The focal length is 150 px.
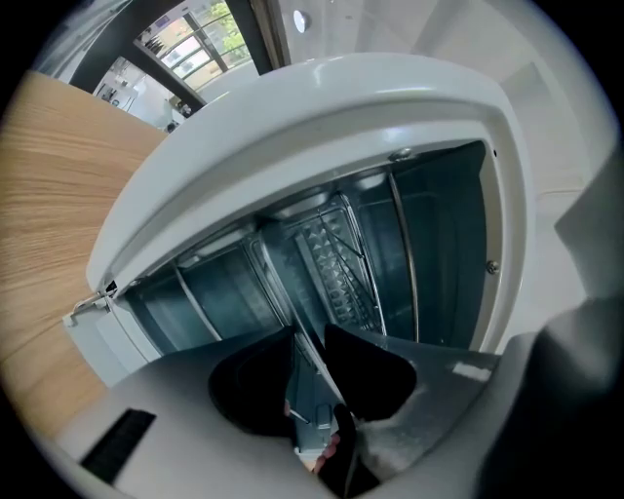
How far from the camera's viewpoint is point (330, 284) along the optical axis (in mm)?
265

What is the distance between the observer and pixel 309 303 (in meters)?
0.27
